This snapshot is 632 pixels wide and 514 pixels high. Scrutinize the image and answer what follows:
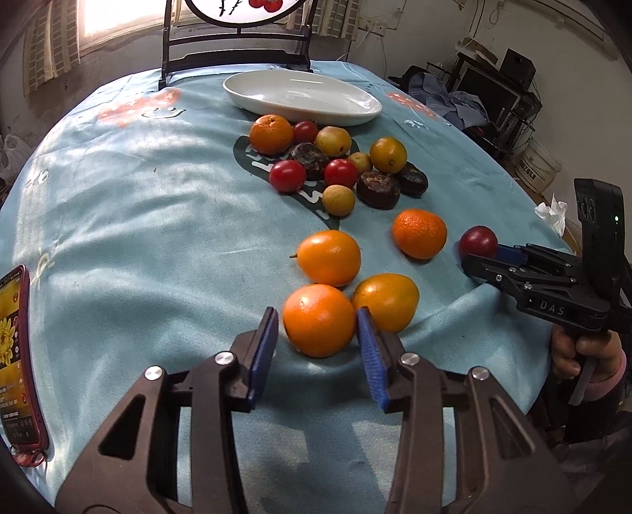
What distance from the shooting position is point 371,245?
0.612ft

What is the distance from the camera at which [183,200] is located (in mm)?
177

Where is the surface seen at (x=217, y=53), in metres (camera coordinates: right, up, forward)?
(-0.228, 0.458, 0.388)

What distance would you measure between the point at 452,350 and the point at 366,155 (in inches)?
7.66

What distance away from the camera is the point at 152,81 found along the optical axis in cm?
38.1

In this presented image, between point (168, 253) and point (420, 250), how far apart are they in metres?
0.183

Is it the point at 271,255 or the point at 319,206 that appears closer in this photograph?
the point at 271,255

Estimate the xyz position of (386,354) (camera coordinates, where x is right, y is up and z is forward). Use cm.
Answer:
(2.6, -3.8, 8.1)

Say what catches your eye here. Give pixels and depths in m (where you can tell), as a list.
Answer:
- plate (302, 97): 0.357 m
- phone (18, 356)

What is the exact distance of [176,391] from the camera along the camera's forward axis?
60 mm

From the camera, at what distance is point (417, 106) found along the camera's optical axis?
47.2cm

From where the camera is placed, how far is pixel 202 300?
0.127 metres

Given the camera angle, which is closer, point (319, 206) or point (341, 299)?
point (341, 299)

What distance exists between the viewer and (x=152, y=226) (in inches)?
6.09

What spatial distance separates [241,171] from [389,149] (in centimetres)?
14.2

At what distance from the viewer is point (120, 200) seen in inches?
6.41

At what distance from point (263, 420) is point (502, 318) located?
0.188 meters

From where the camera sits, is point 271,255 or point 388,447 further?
point 271,255
